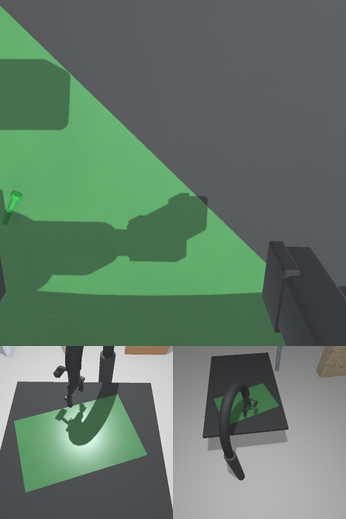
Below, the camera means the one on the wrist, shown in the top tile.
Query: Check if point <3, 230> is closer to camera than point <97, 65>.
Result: no
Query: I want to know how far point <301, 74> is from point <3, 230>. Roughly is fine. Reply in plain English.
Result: The 3D distance between point <301, 74> and point <3, 230> comes to 18 cm.
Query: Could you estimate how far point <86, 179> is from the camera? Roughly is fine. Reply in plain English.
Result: The distance from the camera to point <86, 179> is 19 cm.
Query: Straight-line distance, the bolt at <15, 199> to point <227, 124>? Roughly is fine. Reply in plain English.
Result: The distance separating the bolt at <15, 199> and point <227, 124> is roughly 12 cm.
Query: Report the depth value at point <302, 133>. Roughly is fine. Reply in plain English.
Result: Point <302, 133> has a depth from the camera of 19 cm.
